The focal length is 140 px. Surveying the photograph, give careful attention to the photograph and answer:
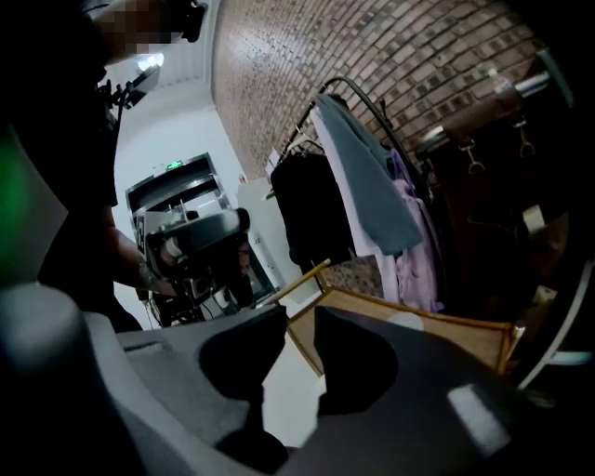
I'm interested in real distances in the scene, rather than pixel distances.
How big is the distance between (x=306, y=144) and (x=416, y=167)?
0.595 m

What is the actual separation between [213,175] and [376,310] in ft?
10.571

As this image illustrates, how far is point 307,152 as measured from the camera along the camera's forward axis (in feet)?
2.130

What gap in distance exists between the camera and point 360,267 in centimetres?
109.9

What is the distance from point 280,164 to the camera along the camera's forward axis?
0.732 m

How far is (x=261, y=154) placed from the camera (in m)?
1.690

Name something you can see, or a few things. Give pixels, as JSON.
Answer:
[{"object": "shelf", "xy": [455, 334]}]

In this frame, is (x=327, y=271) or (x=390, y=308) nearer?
(x=390, y=308)

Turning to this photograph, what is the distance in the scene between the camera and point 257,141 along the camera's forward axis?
162.2cm

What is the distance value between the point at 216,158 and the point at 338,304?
10.950 feet

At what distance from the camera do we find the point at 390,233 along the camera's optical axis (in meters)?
0.307

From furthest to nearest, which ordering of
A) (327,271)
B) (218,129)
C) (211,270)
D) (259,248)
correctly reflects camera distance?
(218,129) > (259,248) > (327,271) > (211,270)

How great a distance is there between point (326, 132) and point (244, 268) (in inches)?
16.55

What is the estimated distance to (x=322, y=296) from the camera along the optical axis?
2.016ft

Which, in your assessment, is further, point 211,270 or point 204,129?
point 204,129

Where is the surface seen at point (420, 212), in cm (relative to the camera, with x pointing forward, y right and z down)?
(33.7, 36.0, -7.6)

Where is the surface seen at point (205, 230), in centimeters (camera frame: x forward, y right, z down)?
(12.2, -9.0, -0.8)

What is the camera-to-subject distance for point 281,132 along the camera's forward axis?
1.160 m
